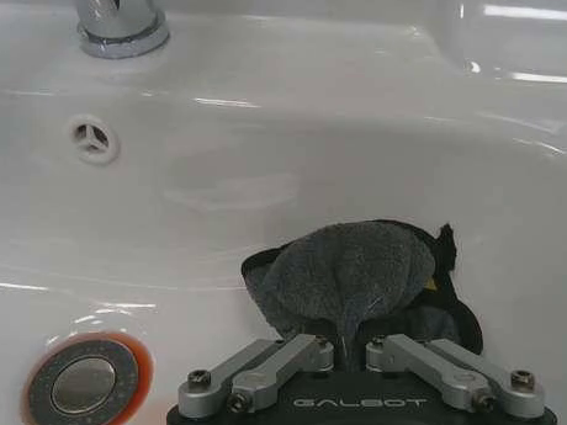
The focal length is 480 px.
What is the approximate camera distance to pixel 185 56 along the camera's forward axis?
0.885 feet

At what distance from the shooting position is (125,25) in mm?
268

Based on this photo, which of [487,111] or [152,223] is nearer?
[487,111]

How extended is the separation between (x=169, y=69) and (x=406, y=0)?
139 mm

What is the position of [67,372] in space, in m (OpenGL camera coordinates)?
(-0.123, -0.092, -0.282)

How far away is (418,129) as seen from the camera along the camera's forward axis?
0.228 m

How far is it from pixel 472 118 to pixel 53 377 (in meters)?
0.266

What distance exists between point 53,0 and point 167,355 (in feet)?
0.754

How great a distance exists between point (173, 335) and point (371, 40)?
0.673ft

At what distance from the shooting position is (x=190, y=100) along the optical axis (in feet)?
0.807

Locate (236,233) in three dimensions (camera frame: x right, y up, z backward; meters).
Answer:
(-0.027, -0.012, -0.276)

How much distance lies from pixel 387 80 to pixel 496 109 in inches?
2.21

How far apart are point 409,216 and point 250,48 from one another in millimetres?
128

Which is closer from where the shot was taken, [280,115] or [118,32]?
[280,115]

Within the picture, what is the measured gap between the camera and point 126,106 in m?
0.252

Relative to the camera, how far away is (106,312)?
296mm

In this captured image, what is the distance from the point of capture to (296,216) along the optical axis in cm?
26.1

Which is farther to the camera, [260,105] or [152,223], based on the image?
[152,223]

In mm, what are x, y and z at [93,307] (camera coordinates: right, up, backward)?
(-115, -58, -298)

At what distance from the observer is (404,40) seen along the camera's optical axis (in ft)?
0.897

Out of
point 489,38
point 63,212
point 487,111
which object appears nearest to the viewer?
point 487,111

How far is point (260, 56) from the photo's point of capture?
26.7 cm

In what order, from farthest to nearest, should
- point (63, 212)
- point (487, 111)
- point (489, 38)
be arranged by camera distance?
point (63, 212)
point (489, 38)
point (487, 111)
